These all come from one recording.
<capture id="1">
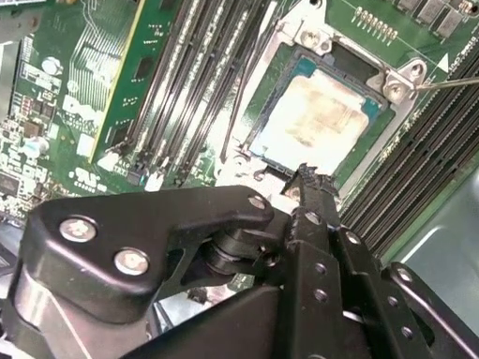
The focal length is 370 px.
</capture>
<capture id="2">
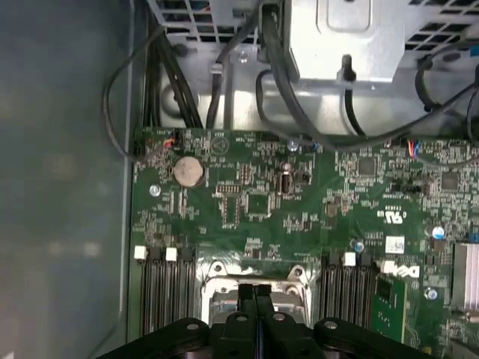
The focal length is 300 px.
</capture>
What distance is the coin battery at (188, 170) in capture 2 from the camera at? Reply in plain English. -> Somewhere near 0.201 m.
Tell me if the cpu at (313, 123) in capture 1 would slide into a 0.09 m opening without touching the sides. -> Yes.
